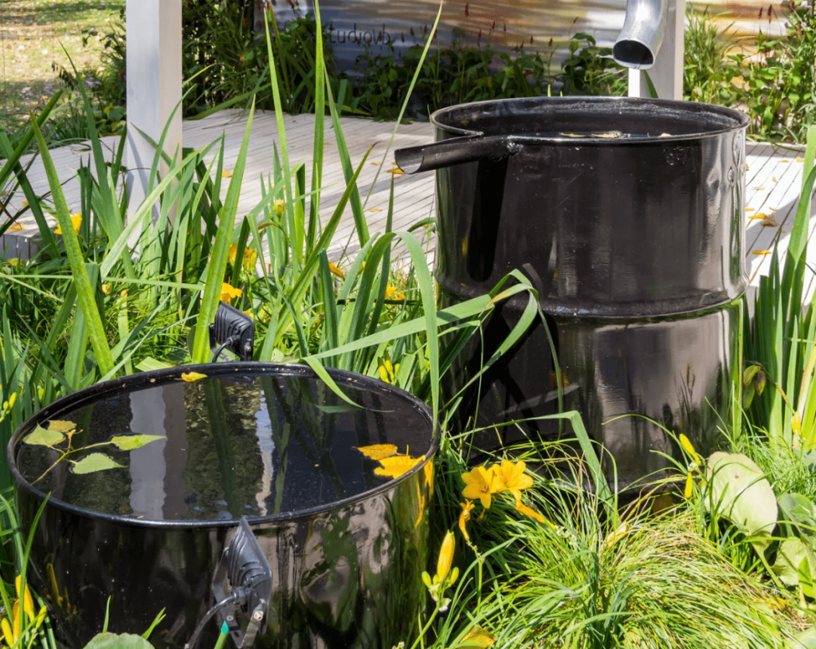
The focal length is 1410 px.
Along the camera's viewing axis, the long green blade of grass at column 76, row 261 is 2.24 metres out.
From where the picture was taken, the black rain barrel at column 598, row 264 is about 2.26 metres away.
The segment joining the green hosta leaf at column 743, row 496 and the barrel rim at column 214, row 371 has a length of 0.88 metres.
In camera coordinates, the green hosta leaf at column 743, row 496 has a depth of 2.30 metres.
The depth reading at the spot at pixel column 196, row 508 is 1.81 metres.
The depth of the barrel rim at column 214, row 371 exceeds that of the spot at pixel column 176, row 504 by 0.35 metres.
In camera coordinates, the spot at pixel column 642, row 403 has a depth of 2.32 metres.
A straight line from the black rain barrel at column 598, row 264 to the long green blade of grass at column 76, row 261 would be 0.83 metres long.
